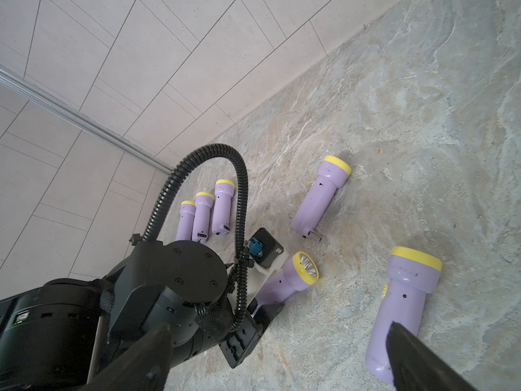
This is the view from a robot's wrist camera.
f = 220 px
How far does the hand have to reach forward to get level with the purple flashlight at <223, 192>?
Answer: roughly 41 cm
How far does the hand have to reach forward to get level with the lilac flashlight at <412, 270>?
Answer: roughly 10 cm
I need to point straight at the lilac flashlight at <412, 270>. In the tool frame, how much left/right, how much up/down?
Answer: 13 cm right; 6 cm down
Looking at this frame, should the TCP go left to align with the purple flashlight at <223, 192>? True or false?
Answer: true
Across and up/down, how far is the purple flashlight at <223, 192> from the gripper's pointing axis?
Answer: 13 cm left; 11 cm down
